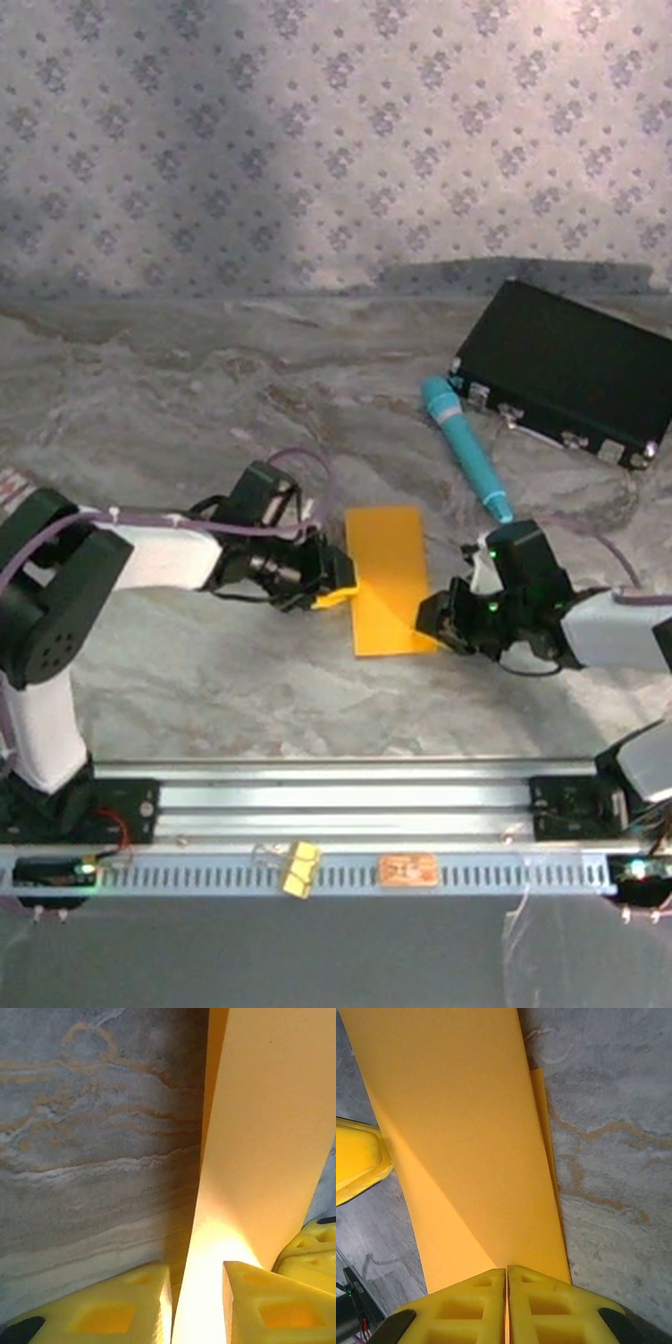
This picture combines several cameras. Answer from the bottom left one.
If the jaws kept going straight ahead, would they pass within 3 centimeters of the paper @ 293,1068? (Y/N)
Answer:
N
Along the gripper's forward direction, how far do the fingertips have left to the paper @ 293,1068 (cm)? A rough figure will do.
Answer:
roughly 4 centimeters
